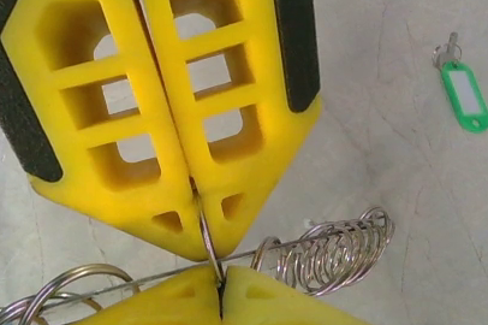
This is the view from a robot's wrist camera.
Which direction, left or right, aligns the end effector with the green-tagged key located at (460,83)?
right
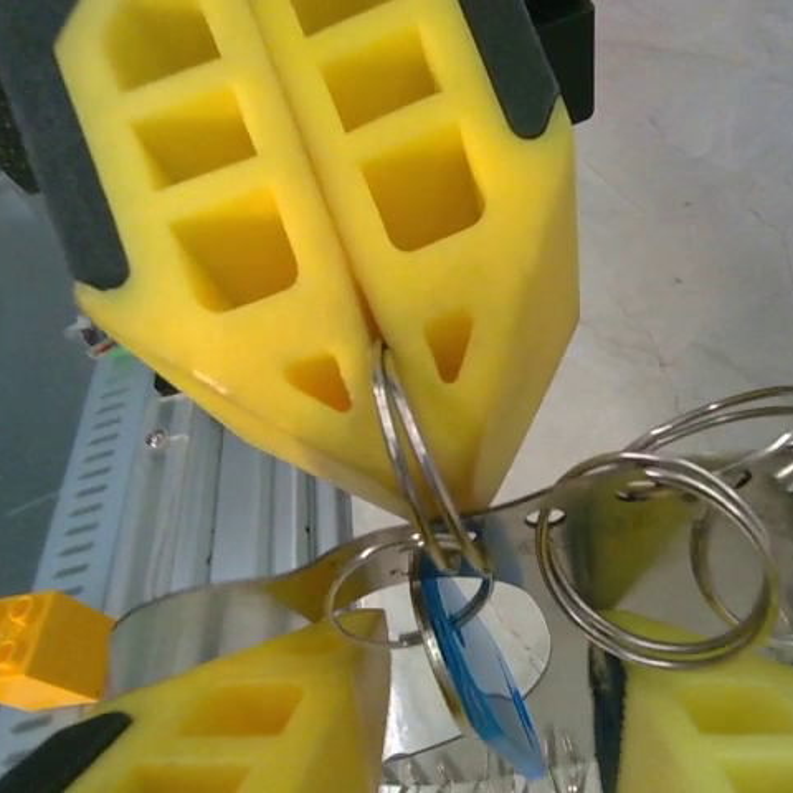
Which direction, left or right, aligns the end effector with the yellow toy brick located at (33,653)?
left
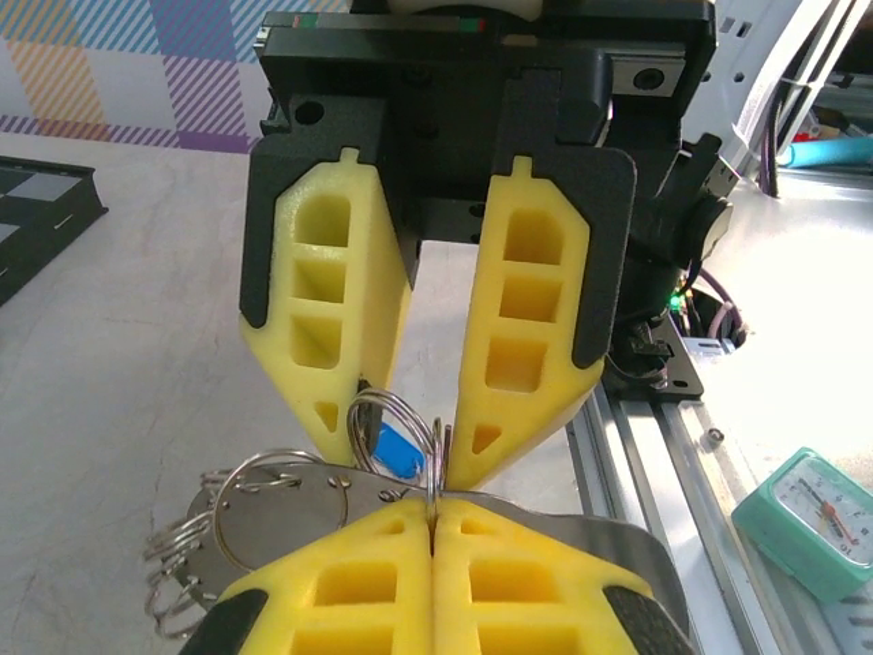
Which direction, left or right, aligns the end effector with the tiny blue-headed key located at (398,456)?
left
